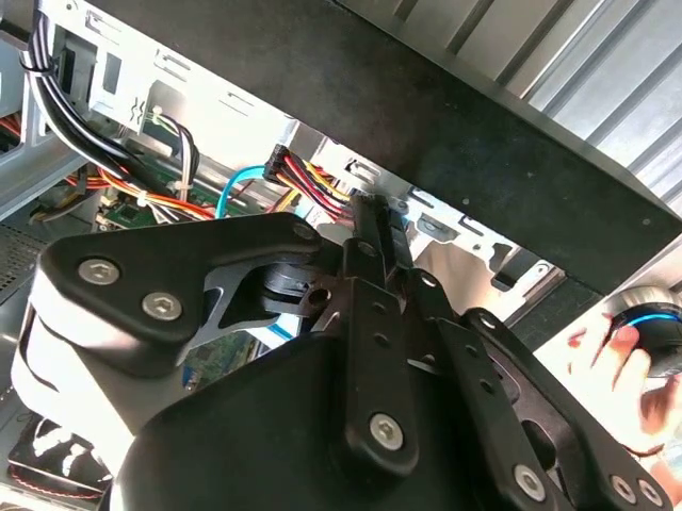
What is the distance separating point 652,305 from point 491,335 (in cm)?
32.8

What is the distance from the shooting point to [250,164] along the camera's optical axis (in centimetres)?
34.4

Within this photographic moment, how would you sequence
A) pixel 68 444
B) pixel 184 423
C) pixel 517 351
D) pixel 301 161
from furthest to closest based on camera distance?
pixel 68 444, pixel 301 161, pixel 517 351, pixel 184 423

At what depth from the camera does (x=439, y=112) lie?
0.426 feet

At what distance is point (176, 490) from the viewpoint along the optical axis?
52mm

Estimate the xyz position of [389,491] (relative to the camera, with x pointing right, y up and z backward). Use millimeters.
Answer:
(8, -36, -63)

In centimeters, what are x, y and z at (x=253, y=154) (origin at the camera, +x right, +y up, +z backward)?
(-7.0, 7.9, -33.9)

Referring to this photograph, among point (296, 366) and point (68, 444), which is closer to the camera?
point (296, 366)

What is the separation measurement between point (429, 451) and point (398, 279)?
68 mm

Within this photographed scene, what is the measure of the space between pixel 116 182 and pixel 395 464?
243 millimetres

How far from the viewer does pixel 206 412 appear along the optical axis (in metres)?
0.063

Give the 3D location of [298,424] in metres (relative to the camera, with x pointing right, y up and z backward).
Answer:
(-0.007, -0.028, -0.068)

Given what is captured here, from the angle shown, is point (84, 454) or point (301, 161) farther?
point (84, 454)

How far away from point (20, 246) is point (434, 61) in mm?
359

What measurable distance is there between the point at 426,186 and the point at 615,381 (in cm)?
33.2

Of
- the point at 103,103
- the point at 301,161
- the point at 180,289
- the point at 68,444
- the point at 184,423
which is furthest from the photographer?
the point at 68,444

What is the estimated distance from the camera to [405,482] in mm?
66

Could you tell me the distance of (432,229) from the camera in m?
0.175

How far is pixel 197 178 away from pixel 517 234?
27.5cm

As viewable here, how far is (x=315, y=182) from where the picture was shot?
0.170 metres

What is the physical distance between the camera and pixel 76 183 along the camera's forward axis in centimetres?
29.8

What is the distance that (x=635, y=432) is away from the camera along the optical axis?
0.372m

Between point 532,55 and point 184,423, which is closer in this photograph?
point 184,423
